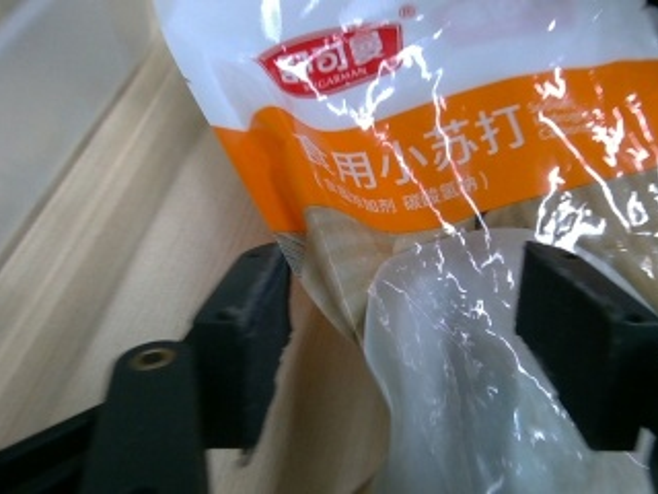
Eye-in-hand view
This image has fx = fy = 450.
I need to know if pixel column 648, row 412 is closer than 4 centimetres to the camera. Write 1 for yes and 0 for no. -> 0
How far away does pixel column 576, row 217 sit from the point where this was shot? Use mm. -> The camera is 108 millimetres from pixel column 576, row 217.
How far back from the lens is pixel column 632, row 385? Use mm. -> Close to 62 millimetres.
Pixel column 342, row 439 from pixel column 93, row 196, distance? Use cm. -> Somewhere around 10 centimetres.
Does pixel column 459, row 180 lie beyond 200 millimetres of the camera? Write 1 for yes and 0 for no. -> 0
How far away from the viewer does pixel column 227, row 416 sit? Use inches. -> Somewhere near 3 inches.
